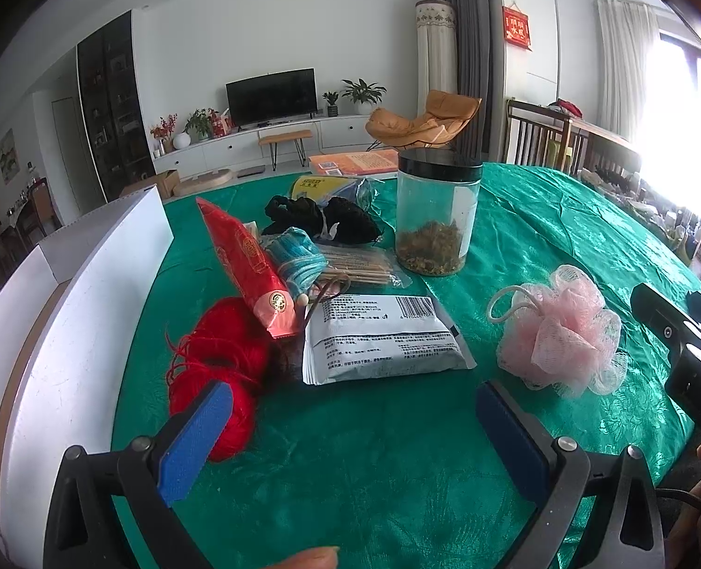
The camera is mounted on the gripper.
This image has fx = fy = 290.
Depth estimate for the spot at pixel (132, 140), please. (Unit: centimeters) 208.2 cm.
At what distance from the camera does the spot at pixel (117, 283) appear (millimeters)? 229 mm.
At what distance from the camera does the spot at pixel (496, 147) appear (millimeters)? 2152 mm.
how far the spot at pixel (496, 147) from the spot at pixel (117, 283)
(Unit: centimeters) 276.7 cm.
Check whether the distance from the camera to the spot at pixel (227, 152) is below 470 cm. Yes.
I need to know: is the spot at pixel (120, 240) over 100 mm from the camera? Yes.
